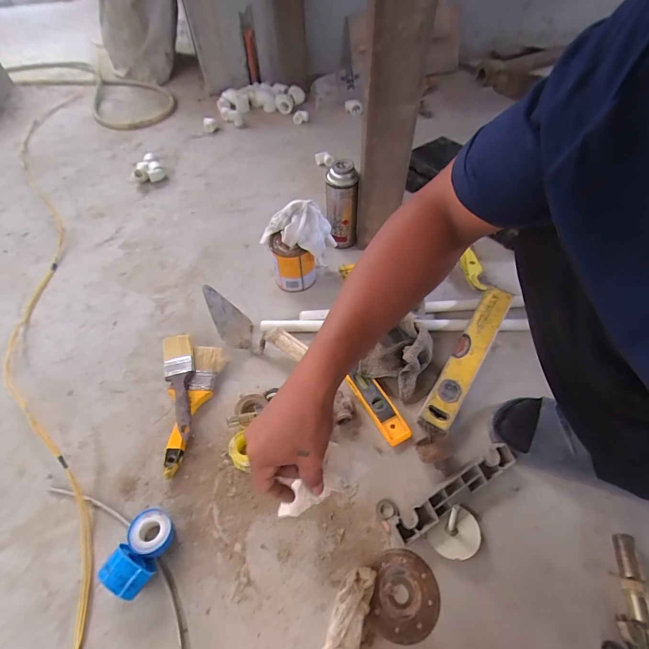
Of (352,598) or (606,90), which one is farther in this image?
(352,598)

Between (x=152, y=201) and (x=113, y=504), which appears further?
(x=152, y=201)

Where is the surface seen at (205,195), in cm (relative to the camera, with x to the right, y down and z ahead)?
(-33.3, -35.8, 102.0)

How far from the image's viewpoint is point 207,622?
43.7 cm

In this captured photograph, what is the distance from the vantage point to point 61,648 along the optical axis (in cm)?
42.7

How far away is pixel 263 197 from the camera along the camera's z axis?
974 millimetres

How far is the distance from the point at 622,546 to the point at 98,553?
2.183ft

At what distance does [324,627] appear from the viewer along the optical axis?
42.9 centimetres

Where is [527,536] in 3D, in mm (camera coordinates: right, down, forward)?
(268, 280, 483)

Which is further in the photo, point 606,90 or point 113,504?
point 113,504

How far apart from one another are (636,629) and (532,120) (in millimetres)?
551

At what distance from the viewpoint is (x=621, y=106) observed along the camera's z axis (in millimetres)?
198

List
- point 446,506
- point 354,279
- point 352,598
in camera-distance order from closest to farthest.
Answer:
point 354,279 → point 352,598 → point 446,506

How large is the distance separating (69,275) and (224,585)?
736mm

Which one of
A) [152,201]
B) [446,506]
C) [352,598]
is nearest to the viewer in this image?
[352,598]

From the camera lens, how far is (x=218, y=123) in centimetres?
130.5

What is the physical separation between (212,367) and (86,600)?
0.34 metres

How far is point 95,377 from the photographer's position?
0.65 m

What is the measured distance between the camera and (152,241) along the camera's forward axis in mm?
891

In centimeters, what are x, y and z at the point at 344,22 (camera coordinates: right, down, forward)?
(6.2, -94.8, 114.9)

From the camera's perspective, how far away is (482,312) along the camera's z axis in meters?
0.65

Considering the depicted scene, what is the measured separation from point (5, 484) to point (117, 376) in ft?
0.69

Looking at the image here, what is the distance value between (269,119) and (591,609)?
1426 millimetres
